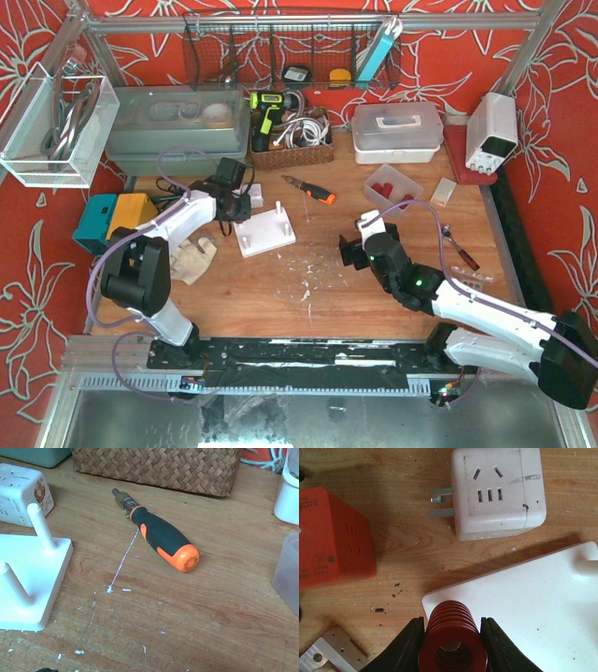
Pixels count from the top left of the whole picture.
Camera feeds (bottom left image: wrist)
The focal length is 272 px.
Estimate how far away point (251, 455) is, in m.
0.536
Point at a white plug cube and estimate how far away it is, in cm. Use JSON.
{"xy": [8, 490], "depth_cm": 31.4}
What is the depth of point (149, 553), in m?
0.349
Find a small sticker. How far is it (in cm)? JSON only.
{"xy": [40, 490], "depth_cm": 34.7}
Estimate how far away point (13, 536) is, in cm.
32.5
